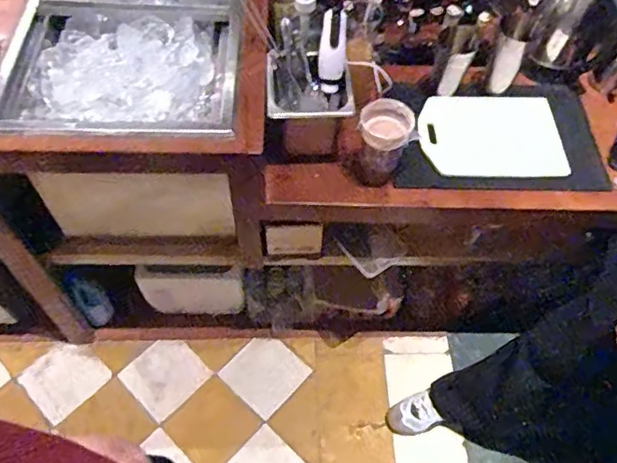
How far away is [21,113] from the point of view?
98.0 cm

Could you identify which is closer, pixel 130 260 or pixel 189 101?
pixel 189 101

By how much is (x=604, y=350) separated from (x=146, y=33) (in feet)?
4.350

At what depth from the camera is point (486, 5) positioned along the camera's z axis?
4.498 ft

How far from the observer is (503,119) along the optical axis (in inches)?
47.40

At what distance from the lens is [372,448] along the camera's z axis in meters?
1.502

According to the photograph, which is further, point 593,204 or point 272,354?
point 272,354

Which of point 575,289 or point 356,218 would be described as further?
point 575,289

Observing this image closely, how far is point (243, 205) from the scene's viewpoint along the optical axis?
1.159 metres

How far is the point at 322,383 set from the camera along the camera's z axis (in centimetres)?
159.2

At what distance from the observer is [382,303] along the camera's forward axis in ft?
5.164

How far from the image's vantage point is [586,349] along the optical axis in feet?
4.678

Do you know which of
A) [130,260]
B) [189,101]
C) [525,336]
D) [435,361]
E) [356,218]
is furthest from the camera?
[435,361]

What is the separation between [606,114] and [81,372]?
4.953 feet

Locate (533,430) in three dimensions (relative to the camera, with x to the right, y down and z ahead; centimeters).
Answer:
(61.1, 54.1, 148.1)

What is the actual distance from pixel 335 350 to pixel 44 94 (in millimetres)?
1024

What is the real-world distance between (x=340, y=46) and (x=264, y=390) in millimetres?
991

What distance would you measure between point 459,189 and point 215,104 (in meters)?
0.513

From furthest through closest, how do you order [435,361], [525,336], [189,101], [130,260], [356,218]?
[435,361]
[525,336]
[130,260]
[356,218]
[189,101]

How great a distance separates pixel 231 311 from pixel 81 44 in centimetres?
85.9

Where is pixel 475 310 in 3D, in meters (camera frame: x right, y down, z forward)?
(0.486, 0.232, 1.601)

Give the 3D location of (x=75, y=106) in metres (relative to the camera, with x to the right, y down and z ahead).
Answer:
(-0.431, -0.231, 1.028)

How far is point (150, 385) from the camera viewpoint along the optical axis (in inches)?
61.65
